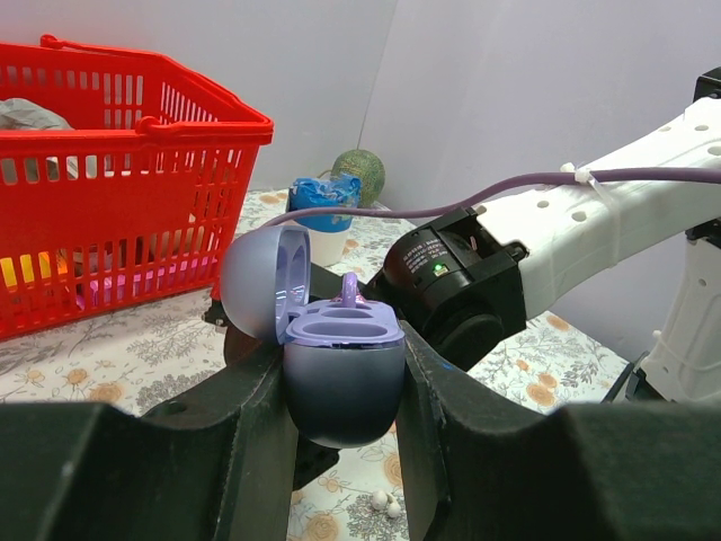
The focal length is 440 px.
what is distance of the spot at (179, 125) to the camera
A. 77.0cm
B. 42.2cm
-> B.
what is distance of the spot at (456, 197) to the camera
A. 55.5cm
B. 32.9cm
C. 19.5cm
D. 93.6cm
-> D.
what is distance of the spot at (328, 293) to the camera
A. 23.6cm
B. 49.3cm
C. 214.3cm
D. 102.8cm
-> A.
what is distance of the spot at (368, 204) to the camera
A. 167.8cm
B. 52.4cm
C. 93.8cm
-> C.
